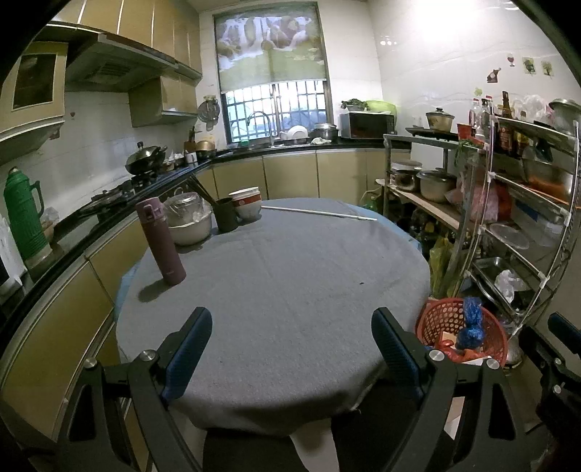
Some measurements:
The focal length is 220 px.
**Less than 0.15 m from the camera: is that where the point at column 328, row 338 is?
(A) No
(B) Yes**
(A) No

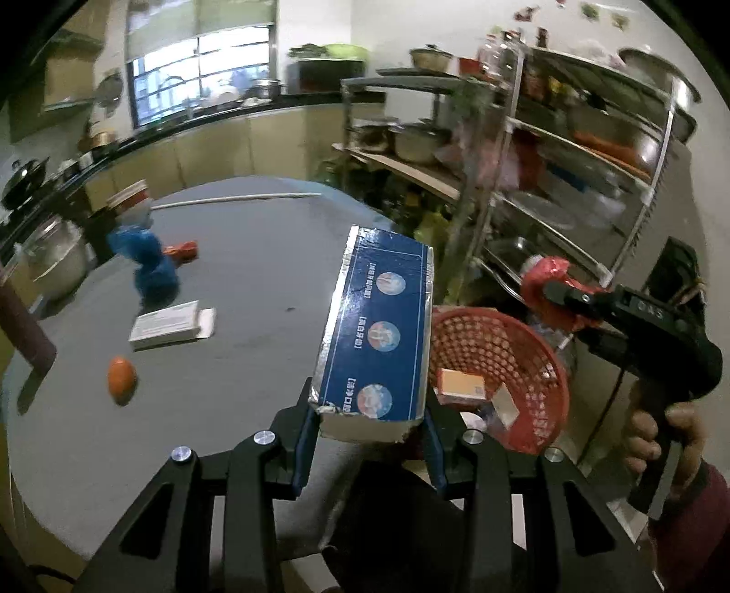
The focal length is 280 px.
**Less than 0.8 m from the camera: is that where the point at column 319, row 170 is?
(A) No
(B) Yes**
(A) No

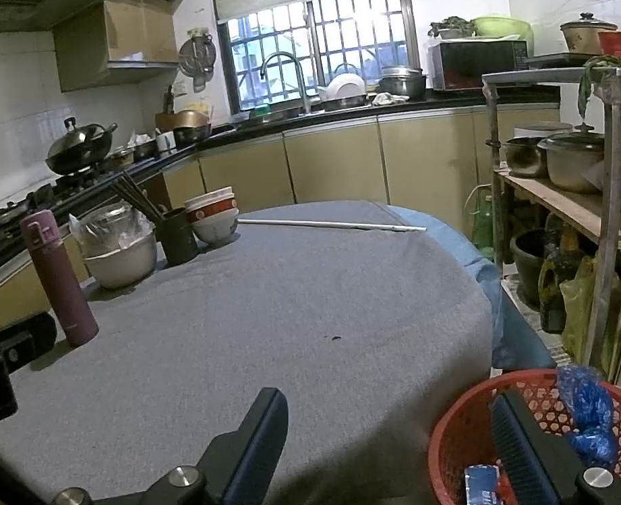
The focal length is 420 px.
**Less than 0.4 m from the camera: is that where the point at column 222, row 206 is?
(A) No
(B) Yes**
(A) No

